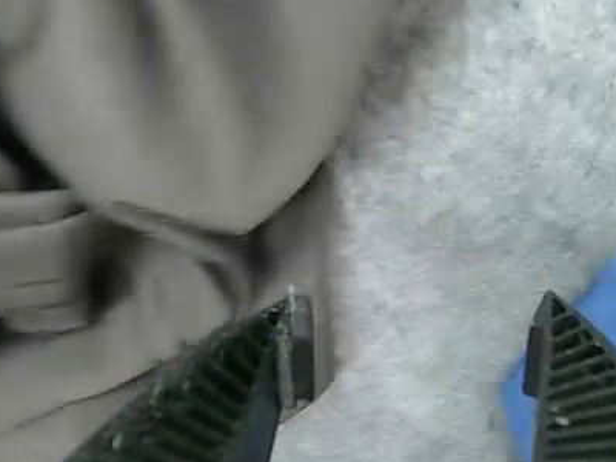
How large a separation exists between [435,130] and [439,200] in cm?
1.9

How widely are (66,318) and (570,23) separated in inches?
5.67

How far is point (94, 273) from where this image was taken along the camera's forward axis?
0.564 ft

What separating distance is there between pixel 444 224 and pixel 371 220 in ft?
0.064

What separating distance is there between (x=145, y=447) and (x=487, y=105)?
12.3 centimetres

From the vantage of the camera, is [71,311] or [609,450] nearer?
[609,450]

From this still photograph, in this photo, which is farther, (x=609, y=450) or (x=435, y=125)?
(x=435, y=125)

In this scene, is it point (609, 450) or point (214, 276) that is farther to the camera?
point (214, 276)

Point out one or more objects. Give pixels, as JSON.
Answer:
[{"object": "grey shirt", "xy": [96, 71]}]

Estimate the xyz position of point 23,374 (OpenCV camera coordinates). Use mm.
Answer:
(-69, 35, 176)

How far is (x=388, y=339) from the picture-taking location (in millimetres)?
190

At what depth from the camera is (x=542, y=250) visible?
187mm

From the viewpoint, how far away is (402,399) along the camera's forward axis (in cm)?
19.4

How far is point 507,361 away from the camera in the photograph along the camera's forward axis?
0.638 feet

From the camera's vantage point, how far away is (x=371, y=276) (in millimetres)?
185

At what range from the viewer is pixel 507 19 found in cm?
17.2

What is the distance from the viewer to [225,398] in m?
0.105

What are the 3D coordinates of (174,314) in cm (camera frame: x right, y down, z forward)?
(-3.3, 2.1, 17.8)
